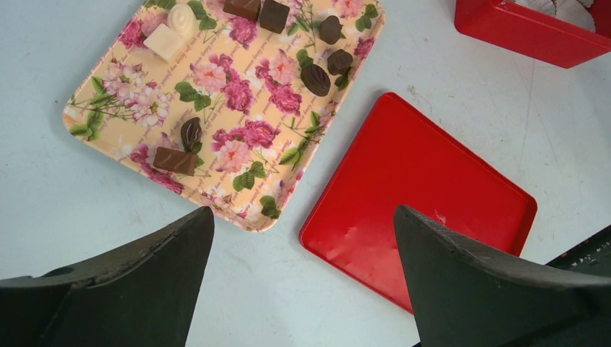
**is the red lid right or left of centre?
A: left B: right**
B

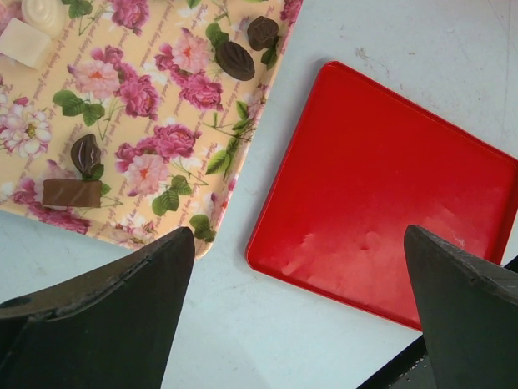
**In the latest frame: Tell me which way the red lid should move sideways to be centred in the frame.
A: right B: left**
B

